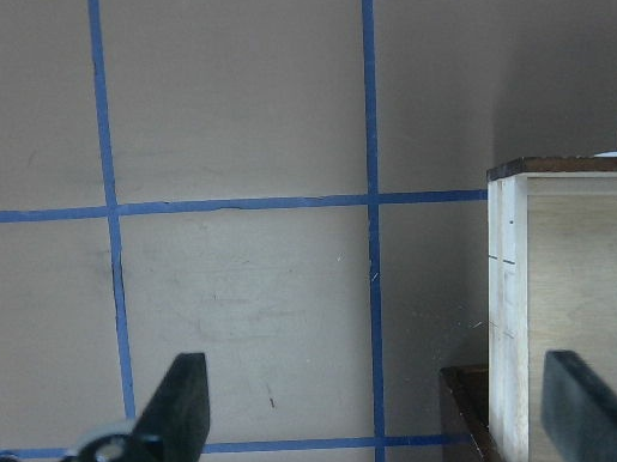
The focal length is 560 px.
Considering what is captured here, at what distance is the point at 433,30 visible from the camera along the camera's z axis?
0.487 meters

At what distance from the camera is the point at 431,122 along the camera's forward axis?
0.498 meters

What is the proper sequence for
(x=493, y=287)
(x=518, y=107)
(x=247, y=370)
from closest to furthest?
(x=493, y=287), (x=518, y=107), (x=247, y=370)

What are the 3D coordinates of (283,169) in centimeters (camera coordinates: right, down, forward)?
(-2.3, -5.6, 51.0)

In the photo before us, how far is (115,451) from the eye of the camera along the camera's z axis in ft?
0.328

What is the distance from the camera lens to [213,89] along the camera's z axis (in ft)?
1.650

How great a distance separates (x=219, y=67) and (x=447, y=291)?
29.1cm

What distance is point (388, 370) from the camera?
20.95 inches

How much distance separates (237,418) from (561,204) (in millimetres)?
353

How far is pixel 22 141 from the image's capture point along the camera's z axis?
517mm

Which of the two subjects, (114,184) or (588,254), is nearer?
(588,254)

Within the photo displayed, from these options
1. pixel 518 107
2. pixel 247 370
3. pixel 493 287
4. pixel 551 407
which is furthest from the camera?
pixel 247 370

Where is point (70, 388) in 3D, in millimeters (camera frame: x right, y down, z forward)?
(-227, 151, 549)

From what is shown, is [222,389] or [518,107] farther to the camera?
[222,389]

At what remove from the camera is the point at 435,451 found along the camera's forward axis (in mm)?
541

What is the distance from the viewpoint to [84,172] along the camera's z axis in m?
0.519

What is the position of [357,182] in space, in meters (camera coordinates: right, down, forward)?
(0.045, -0.044, 0.509)

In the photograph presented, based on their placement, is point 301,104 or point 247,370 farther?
point 247,370

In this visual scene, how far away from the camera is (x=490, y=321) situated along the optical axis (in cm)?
40.1

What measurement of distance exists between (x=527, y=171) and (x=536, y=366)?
0.154 meters

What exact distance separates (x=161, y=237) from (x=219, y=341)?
4.41 inches

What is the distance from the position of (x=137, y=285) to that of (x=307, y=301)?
159 mm

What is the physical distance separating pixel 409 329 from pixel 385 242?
0.284 ft
